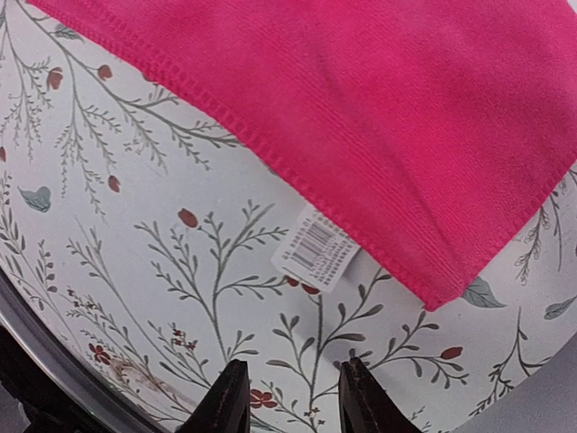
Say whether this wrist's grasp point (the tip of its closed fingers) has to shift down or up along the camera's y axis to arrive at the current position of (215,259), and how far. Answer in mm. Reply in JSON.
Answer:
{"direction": "up", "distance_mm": 35}

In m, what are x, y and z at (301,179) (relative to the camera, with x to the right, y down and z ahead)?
(0.004, -0.012, 0.102)

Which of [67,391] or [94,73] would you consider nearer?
[94,73]

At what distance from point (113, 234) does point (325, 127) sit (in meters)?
0.098

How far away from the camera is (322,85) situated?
92 millimetres

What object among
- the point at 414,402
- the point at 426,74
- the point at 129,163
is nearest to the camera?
the point at 426,74

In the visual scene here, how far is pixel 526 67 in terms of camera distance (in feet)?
0.270

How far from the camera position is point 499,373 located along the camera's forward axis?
124 millimetres

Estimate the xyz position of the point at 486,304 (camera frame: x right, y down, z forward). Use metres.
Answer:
(0.088, 0.040, 0.115)

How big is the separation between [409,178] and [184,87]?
84 mm

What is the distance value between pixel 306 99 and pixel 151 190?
6.8 cm

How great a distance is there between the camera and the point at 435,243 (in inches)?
4.03

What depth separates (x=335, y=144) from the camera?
0.318 feet

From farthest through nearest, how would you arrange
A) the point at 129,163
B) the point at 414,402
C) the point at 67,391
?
the point at 67,391 → the point at 414,402 → the point at 129,163

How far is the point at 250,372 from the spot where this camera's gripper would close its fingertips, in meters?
0.047

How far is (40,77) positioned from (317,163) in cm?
13.7

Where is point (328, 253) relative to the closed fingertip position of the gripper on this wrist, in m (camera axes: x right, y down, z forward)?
(0.012, -0.039, 0.013)

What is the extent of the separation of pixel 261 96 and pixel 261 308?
0.265ft

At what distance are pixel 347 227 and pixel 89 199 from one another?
10.9cm

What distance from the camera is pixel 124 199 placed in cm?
11.4

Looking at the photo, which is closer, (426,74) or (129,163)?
(426,74)

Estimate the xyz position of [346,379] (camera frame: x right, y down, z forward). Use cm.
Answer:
(1.8, 5.2, 8.7)

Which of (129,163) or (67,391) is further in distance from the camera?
(67,391)

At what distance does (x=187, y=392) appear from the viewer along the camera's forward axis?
138 mm

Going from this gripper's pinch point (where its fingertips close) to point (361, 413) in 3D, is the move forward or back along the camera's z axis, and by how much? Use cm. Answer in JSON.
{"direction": "back", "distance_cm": 2.7}

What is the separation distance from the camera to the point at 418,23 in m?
0.084

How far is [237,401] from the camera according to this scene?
0.255ft
